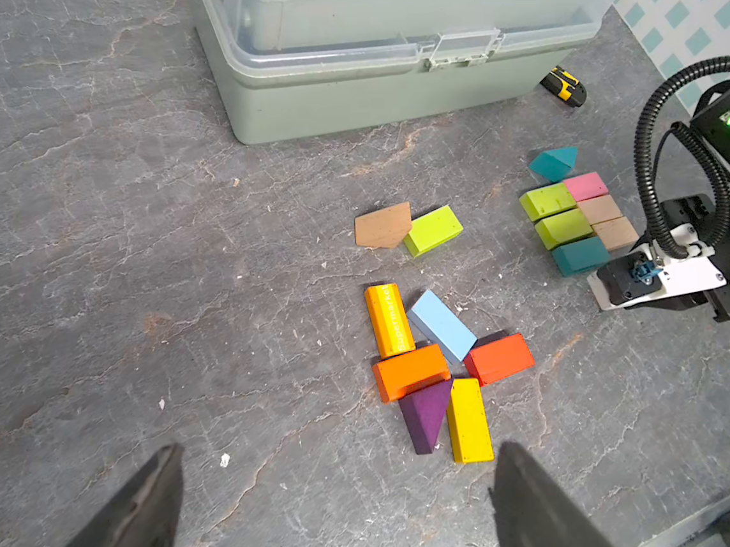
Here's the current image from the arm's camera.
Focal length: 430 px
Would moving the gripper 8 inches in its pointing direction leave it still before the lime bar at <432, 230>?
[1] Yes
[2] No
Answer: 1
For the next grasp on the lime bar at <432, 230>, shift left or shift right?
[1] left
[2] right
Answer: 2
